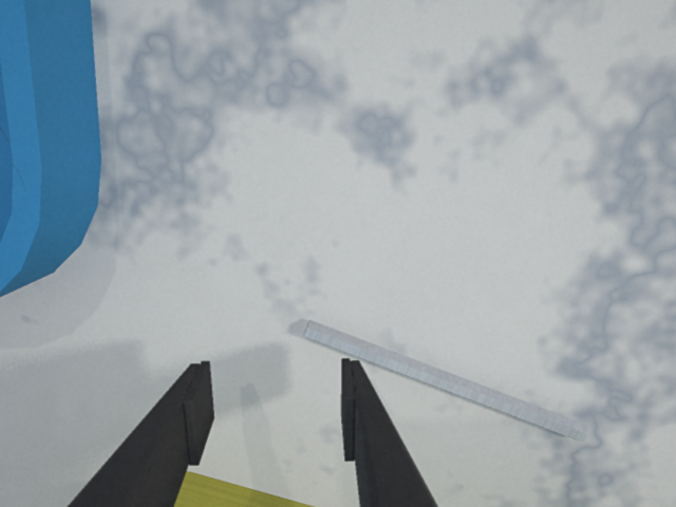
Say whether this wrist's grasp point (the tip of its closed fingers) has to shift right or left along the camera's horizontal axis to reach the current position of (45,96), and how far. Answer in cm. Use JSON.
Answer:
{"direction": "left", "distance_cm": 4.8}

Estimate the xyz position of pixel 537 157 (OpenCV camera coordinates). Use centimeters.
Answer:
(4.7, -2.3, 11.4)

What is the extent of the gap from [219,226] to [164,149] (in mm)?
24

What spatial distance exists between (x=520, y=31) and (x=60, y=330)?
147 mm

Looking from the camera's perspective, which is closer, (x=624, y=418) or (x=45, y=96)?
(x=45, y=96)

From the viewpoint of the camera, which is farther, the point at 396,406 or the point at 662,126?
the point at 396,406

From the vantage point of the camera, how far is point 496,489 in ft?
0.459

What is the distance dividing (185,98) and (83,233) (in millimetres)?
47

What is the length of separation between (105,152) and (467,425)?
4.86 inches

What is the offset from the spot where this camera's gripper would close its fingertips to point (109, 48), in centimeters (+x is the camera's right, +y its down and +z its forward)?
(-4.2, -8.3, 0.2)

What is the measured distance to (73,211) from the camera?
0.391ft

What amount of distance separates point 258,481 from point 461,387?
0.071 meters

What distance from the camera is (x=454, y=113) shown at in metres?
0.113

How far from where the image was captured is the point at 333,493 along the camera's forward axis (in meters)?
0.147

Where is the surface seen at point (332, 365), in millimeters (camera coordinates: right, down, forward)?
(-2, 32, 135)

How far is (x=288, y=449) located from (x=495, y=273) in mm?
80

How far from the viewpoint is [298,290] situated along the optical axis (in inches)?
5.11

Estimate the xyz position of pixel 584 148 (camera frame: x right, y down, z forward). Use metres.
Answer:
(0.058, -0.025, 0.112)

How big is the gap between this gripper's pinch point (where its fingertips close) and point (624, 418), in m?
0.094

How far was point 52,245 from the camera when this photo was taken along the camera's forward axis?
11.9 centimetres

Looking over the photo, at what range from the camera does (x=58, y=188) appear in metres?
0.112

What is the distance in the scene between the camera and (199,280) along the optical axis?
0.132m

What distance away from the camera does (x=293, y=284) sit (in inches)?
5.09
